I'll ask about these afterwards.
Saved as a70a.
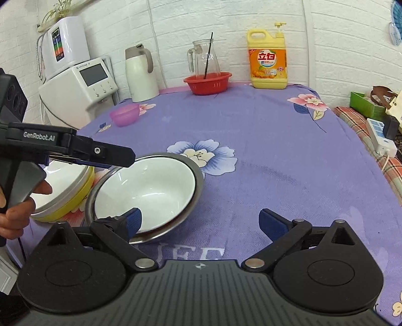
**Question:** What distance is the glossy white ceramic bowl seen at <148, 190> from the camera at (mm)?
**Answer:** 223

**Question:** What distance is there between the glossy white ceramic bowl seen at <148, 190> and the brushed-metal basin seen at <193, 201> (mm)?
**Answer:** 81

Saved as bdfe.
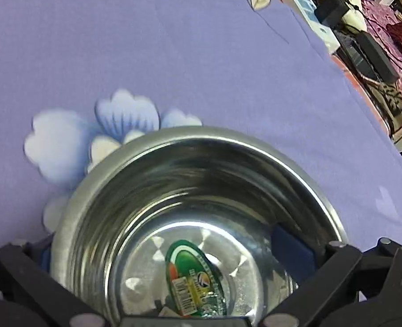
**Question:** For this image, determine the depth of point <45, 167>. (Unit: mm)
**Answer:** 176

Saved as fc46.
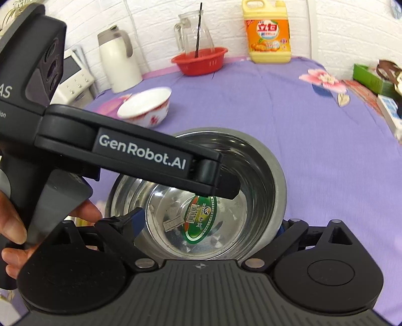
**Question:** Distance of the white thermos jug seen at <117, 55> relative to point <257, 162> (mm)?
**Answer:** 629

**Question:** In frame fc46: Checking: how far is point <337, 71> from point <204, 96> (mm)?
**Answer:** 616

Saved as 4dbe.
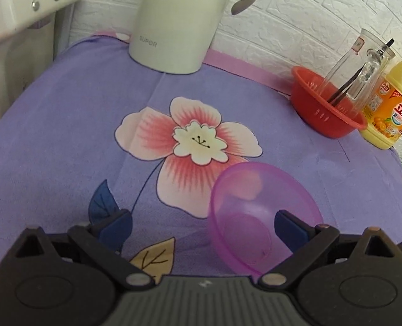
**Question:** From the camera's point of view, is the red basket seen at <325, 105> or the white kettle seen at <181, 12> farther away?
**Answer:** red basket

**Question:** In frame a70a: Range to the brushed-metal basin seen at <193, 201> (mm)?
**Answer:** 166

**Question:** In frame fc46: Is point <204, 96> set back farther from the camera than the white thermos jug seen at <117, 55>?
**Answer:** no

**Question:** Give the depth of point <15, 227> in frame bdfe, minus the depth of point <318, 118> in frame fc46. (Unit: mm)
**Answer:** -110

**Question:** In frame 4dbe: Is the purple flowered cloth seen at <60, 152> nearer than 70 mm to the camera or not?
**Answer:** no

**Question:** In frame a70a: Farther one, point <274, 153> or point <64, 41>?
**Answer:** point <64, 41>

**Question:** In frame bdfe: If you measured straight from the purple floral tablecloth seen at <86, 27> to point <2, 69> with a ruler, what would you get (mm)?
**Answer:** 83

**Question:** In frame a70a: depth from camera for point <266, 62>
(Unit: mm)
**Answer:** 561

